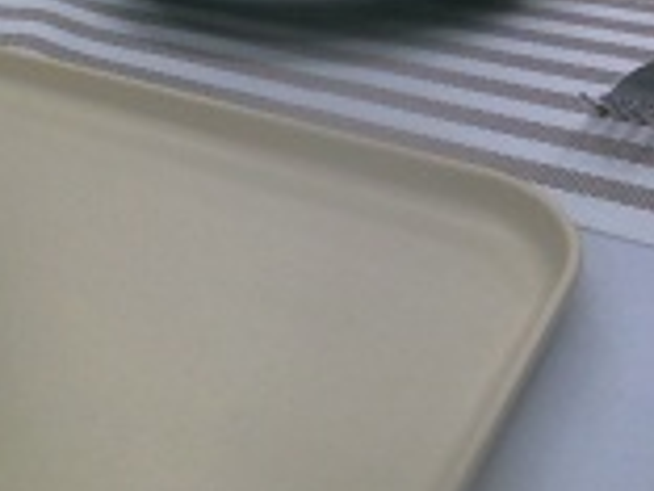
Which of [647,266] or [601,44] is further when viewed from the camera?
[601,44]

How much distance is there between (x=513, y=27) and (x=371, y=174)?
12.5cm

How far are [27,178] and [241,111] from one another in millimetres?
66

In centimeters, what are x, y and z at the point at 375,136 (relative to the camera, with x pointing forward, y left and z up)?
(27.9, -1.4, 3.4)

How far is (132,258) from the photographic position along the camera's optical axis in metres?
0.231

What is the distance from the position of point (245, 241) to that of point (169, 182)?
37 millimetres

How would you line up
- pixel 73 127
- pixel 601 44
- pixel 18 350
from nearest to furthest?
pixel 18 350 < pixel 73 127 < pixel 601 44

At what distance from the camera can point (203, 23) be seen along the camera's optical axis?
359 millimetres

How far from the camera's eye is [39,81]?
0.308 m

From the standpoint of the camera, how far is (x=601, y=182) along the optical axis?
254mm

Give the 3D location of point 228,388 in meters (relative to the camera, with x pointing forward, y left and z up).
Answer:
(0.194, 0.021, -0.029)

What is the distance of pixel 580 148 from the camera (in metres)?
0.268

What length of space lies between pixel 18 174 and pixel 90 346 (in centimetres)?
8.5

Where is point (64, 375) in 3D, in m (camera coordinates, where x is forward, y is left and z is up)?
(0.198, 0.057, -0.028)

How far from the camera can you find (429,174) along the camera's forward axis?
24.5cm

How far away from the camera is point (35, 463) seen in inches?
7.06

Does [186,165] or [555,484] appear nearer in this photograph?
[555,484]

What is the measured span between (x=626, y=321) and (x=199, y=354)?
0.095 meters

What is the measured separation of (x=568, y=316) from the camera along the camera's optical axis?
0.212m

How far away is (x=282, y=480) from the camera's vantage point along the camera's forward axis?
17.3 centimetres

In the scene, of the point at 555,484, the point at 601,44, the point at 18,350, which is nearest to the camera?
the point at 555,484

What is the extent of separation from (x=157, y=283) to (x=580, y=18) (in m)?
0.208
